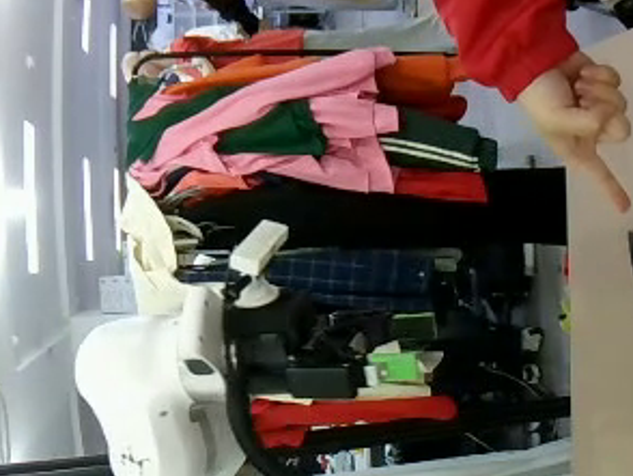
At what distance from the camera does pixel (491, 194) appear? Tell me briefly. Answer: The depth is 2.01m.
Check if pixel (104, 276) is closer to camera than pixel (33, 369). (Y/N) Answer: N
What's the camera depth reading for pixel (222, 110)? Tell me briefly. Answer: About 1.82m from the camera.
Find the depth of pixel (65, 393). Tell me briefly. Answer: It's about 5.13m away.
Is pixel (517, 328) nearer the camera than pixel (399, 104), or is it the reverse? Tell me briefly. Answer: Pixel (399, 104) is nearer.
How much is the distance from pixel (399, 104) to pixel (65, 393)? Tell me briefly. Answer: Straight line: 3.99m.
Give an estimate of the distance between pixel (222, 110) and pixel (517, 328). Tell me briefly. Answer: ~1.97m
